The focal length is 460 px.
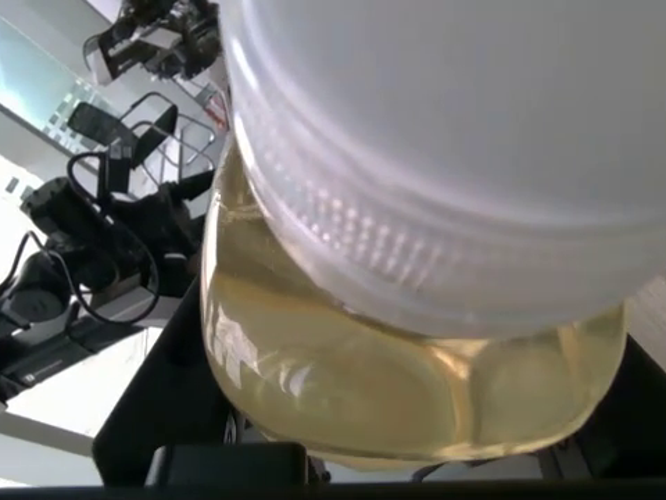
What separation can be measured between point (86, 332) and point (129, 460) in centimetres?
51.2

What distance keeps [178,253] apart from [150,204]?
0.202 ft

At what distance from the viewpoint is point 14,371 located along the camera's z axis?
52.3cm

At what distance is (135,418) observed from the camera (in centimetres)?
7.1

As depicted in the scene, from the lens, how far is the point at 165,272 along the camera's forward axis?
0.510 metres

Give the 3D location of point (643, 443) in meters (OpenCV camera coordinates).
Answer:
(0.046, 0.029, 0.067)

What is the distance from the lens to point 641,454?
0.218 ft

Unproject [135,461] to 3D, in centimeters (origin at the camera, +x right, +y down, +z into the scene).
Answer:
(-3.0, 3.2, 6.8)

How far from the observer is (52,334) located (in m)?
0.512

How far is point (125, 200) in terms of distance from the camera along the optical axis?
491 mm

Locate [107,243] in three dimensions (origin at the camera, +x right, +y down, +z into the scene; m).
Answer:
(-0.242, -0.007, 0.485)

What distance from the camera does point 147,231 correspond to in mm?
501

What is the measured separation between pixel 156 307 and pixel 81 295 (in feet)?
0.260

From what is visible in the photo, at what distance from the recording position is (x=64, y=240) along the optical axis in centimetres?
46.5

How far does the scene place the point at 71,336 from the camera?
1.681ft
